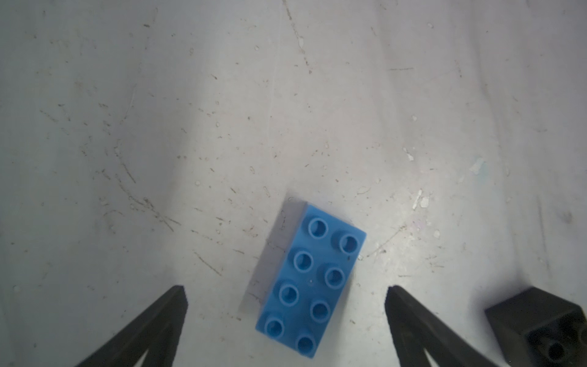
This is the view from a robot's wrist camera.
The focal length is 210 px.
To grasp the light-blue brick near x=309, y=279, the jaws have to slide right.
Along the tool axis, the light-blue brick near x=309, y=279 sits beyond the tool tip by 0.009 meters.
